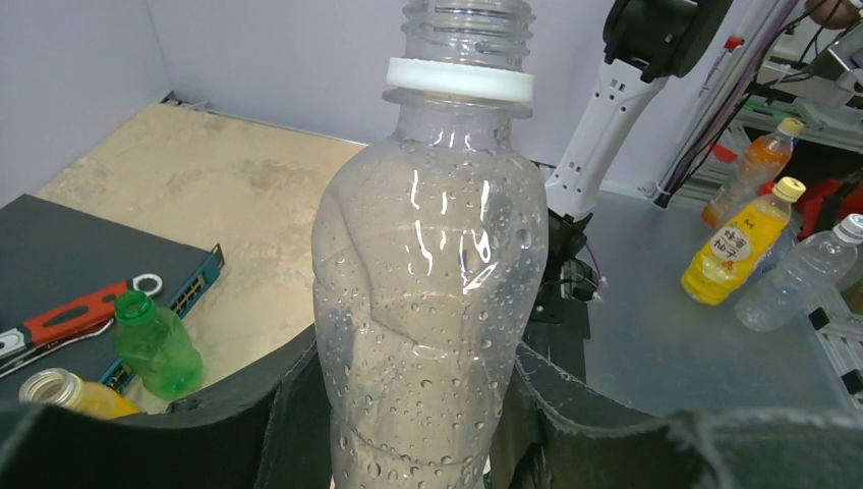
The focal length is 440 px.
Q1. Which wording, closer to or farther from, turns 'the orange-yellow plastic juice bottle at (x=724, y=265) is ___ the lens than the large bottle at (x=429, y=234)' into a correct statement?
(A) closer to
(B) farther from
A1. (B) farther from

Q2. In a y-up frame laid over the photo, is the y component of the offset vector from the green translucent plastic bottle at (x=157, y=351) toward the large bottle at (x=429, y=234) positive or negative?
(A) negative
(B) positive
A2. (B) positive

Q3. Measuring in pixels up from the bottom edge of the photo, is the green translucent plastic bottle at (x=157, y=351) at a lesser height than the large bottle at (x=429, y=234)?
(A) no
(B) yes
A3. (B) yes

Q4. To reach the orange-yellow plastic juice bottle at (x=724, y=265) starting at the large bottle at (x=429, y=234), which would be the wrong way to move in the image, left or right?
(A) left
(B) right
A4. (A) left

